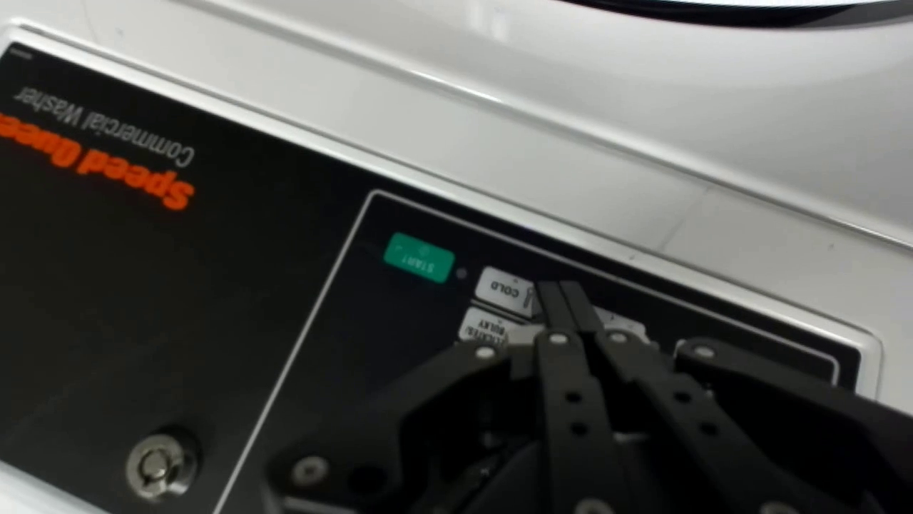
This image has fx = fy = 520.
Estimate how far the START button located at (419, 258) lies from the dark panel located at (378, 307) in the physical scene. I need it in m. 0.022 m.
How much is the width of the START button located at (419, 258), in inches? 0.5 in.
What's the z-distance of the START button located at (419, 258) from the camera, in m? 0.186 m.
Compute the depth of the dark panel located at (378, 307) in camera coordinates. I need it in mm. 179 mm.
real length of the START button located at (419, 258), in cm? 2.5 cm.
